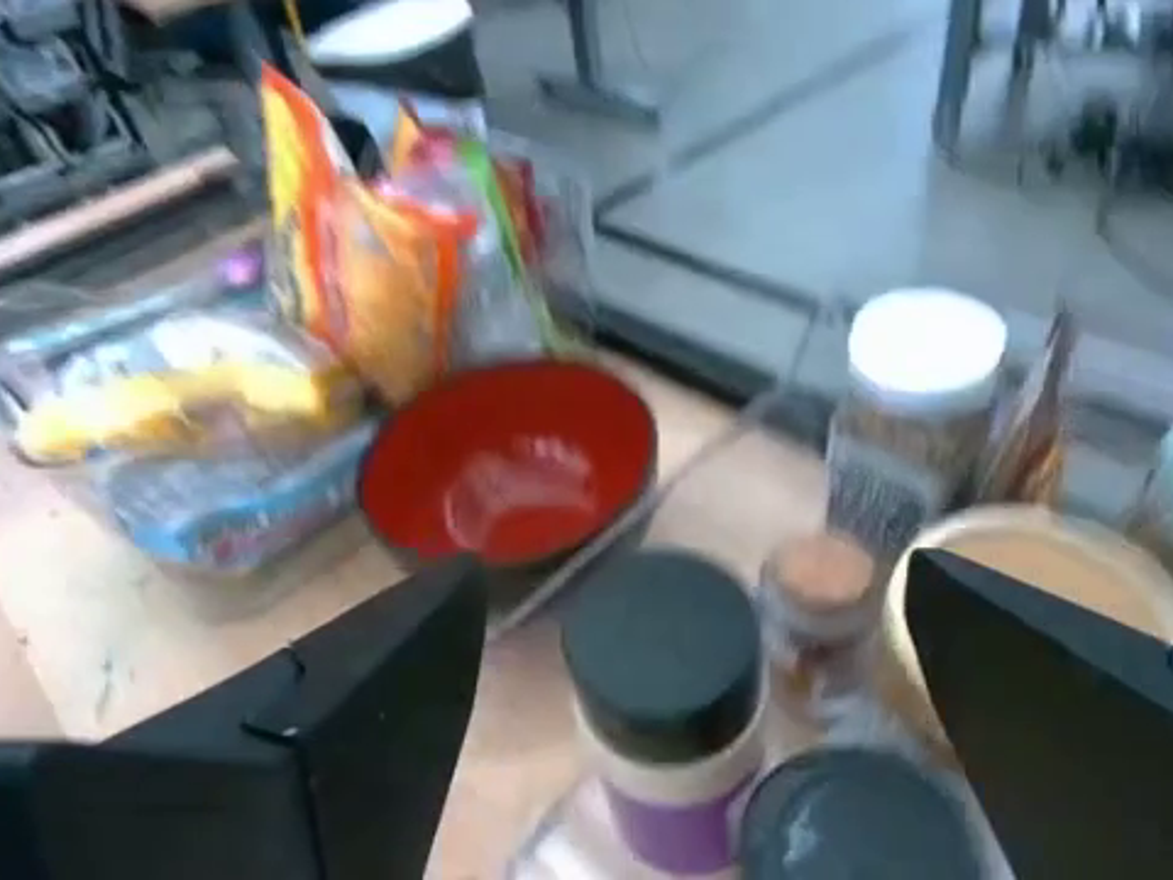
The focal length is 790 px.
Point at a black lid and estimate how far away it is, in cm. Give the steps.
Location: (658, 622)
Edges: (661, 551), (661, 761)
Span in the image = 761 - 551 = 210 px
Physical span ~ 4.6 cm
Depth = focal length * physical span / span in the image = 790 * 4.6 / 210 = 17.3 cm
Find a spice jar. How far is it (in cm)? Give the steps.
Location: (924, 341)
Edges: (839, 409), (986, 437)
Span in the image = sqrt((986 - 839)**2 + (437 - 409)**2) = 150 px
Physical span ~ 4.6 cm
Depth = focal length * physical span / span in the image = 790 * 4.6 / 150 = 24.2 cm
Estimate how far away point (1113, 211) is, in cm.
200.2
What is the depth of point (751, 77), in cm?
299.9
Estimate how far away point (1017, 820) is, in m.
0.081
